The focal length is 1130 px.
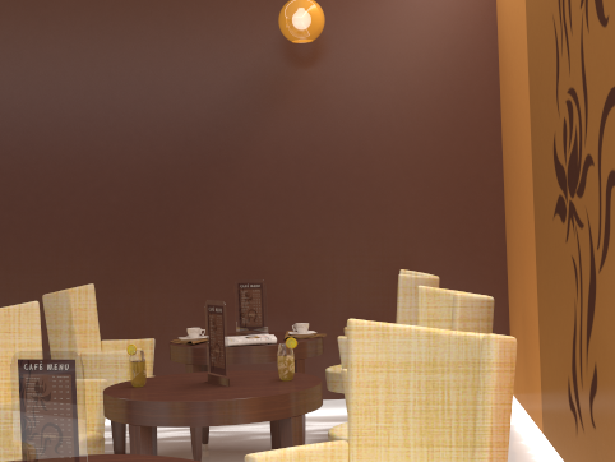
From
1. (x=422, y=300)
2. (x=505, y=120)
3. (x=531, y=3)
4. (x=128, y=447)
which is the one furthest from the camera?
(x=505, y=120)

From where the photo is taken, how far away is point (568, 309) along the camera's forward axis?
5.22 metres

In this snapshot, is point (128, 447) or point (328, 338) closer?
point (128, 447)

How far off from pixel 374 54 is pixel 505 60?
956mm

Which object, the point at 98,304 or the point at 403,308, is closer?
the point at 403,308

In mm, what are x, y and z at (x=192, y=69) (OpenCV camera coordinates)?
(-803, -1121, 7849)

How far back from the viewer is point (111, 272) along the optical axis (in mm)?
7799

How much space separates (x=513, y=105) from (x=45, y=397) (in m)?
4.91

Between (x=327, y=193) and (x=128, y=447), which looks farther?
(x=327, y=193)

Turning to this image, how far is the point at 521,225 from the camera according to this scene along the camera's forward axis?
6.90 meters

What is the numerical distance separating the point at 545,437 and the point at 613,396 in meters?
2.01

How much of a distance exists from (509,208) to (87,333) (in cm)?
287

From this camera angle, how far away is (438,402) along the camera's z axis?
122 inches

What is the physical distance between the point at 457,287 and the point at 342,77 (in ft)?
5.43

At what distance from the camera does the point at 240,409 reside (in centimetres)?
408

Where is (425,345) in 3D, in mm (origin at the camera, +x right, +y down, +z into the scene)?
(326, 316, 3139)

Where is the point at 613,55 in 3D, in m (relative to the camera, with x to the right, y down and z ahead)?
(1.07, -0.61, 4.00)

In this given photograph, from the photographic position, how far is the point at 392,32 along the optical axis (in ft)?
25.7

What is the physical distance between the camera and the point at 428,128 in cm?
783

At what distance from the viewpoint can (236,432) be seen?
23.9 ft

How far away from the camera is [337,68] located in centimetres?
786

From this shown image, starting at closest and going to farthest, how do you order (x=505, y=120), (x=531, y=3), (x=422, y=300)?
(x=422, y=300)
(x=531, y=3)
(x=505, y=120)

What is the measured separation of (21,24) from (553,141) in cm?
399
